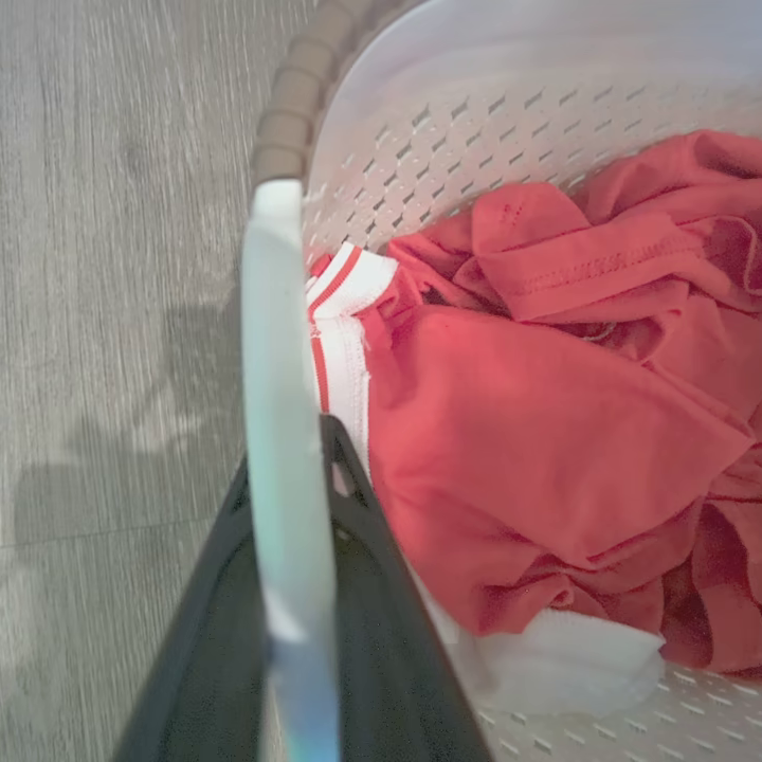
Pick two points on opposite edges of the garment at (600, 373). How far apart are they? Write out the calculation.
Physical span ≈ 16.5 cm
Opposite edges: (563, 609), (634, 157)
Span in the image = √((634 − 563)² + (609 − 157)²) = 458 px
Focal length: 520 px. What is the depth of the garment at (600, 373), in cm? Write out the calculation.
Distance = focal length × physical span / span in the image = 520 × 16.5 / 458 = 18.7 cm
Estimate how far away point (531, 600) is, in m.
0.180
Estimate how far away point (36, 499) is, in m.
0.236
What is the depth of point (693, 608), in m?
0.197
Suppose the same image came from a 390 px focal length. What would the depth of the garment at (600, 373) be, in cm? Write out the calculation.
Distance = focal length × physical span / span in the image = 390 × 16.5 / 458 = 14.1 cm
